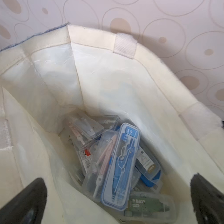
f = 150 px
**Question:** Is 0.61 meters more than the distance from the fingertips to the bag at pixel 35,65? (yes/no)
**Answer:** yes

